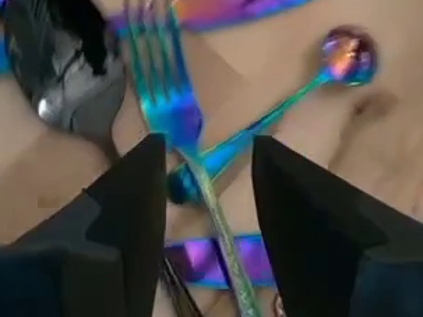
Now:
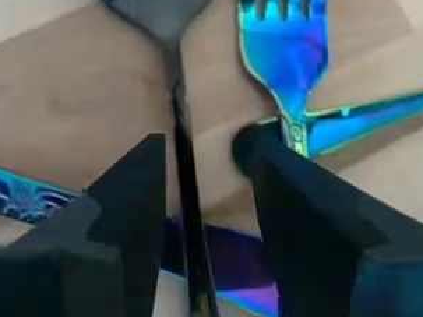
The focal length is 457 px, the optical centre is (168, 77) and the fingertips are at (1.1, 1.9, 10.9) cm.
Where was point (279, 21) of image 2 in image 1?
[167, 103]
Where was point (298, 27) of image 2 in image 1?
[178, 103]
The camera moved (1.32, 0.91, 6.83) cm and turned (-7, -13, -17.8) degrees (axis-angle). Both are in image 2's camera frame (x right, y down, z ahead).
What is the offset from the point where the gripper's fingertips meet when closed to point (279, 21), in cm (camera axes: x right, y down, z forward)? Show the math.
Match in image 1: (167, 103)
Lens distortion: small
Without the rotation = (167, 103) rotated by (7, 13, 17.8) degrees = (271, 62)
Parallax in y = 62 − 21 = 41 px
Pixels from centre = 62 − 77 = -15 px
Depth = (focal length × move down − pixels from centre × move ahead) / parallax = (457 × 0.91 − (-15) × 6.83) / 41 = (415.87 − (-102.45)) / 41 = 518.32 / 41 = 12.6 cm
Right of the camera = (x − centre x) × depth / focal length = (279 − 168) × 12.6 / 457 = 3.1 cm
Down from the camera = (y − centre y) × depth / focal length = (21 − 77) × 12.6 / 457 = -1.5 cm
Offset = (right, down, depth) − fingertips = (3.1, -1.5, 12.6) − (1.1, 1.9, 10.9) = (2.0, -3.4, 1.7) cm
If I closed now, would that point be between the fingertips? no
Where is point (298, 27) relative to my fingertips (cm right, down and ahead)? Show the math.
Match in image 1: (178, 103)
Lens distortion: small
Without the rotation = (178, 103) rotated by (7, 13, 17.8) degrees = (282, 66)
Parallax in y = 66 − 27 = 39 px
Pixels from centre = 66 − 77 = -11 px
Depth = (focal length × move down − pixels from centre × move ahead) / parallax = (457 × 0.91 − (-11) × 6.83) / 39 = (415.87 − (-75.13)) / 39 = 491 / 39 = 12.6 cm
Right of the camera = (x − centre x) × depth / focal length = (298 − 168) × 12.6 / 457 = 3.6 cm
Down from the camera = (y − centre y) × depth / focal length = (27 − 77) × 12.6 / 457 = -1.4 cm
Offset = (right, down, depth) − fingertips = (3.6, -1.4, 12.6) − (1.1, 1.9, 10.9) = (2.5, -3.3, 1.7) cm
If I closed now, would that point be between the fingertips? no
